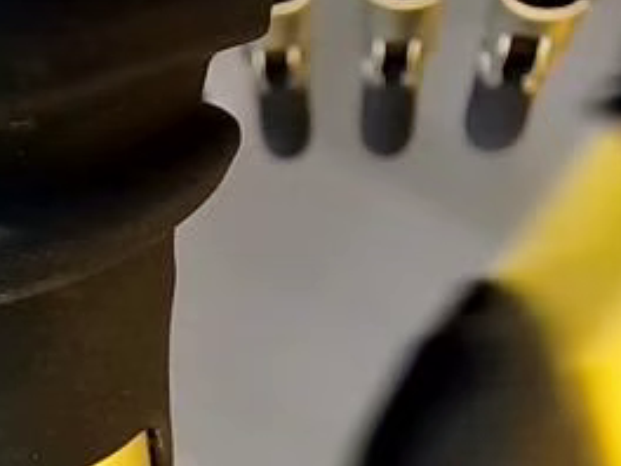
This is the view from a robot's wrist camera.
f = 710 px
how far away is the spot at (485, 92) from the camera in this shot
I'd estimate 162 mm.
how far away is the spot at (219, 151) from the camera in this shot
I'd estimate 71 mm.
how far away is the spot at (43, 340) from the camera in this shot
I'd estimate 67 mm.
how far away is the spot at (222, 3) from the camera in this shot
I'd estimate 63 mm.
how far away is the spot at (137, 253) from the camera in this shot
I'd estimate 70 mm.
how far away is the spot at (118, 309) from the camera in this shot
I'd estimate 72 mm.
